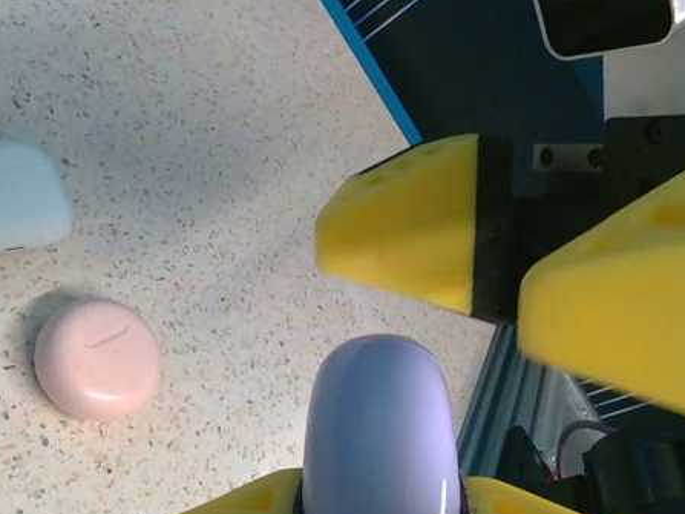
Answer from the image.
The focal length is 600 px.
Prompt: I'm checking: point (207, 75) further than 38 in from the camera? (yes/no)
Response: No

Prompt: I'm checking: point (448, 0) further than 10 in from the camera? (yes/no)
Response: Yes

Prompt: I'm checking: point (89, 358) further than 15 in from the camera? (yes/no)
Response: No

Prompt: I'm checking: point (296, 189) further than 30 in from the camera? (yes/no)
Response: No

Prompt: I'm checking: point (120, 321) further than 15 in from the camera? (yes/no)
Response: No

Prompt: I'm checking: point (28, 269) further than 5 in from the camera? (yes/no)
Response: Yes

